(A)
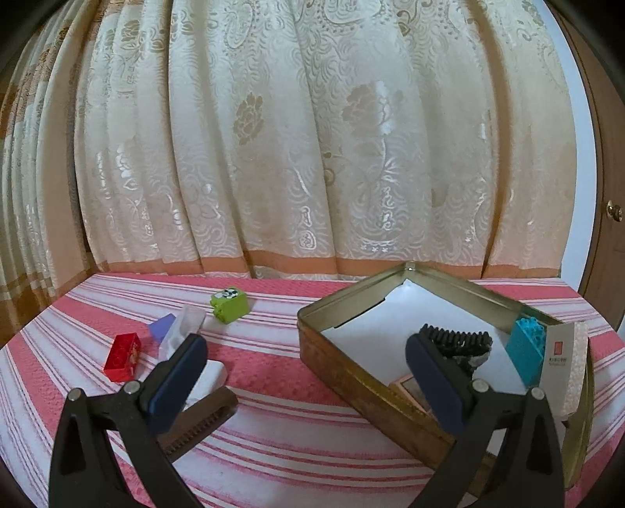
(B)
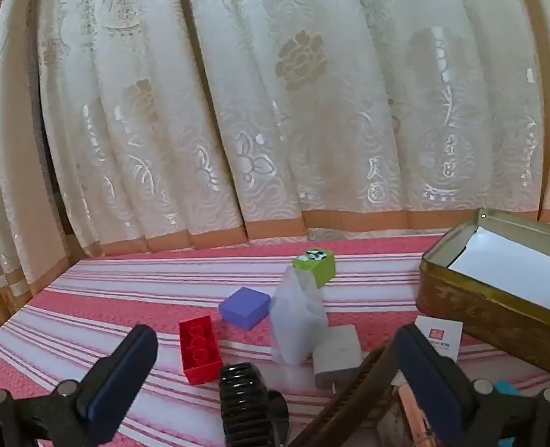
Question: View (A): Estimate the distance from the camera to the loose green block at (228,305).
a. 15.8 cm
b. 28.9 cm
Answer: b.

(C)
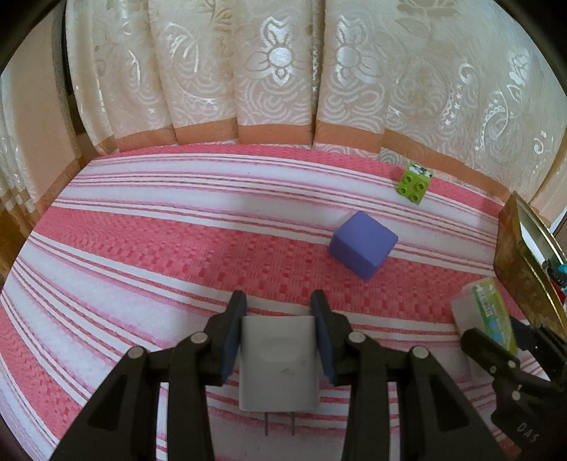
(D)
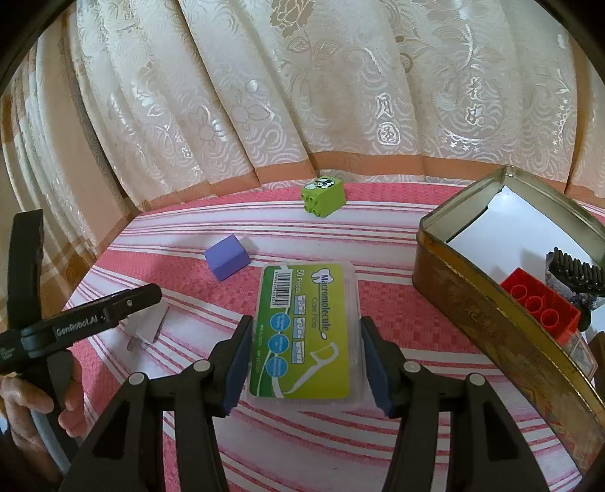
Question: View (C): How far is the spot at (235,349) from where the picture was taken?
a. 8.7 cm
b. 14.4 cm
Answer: a.

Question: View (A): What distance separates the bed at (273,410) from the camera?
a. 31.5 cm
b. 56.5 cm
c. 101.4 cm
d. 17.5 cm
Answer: d.

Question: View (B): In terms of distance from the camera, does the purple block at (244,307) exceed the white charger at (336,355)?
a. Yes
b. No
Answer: a.

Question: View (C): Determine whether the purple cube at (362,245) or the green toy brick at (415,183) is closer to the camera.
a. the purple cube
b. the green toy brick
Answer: a.

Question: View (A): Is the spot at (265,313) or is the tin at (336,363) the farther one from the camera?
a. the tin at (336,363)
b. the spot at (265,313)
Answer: b.

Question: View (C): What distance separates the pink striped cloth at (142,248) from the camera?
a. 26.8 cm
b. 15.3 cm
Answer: b.

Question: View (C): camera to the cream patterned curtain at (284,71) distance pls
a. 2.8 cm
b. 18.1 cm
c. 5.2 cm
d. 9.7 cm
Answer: b.

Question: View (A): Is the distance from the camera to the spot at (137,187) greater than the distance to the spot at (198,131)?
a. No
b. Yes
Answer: b.

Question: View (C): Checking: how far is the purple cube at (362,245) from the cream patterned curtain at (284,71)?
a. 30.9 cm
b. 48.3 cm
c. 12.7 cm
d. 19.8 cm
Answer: d.

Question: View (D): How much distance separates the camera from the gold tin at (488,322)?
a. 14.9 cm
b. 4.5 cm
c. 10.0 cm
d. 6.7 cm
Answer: c.

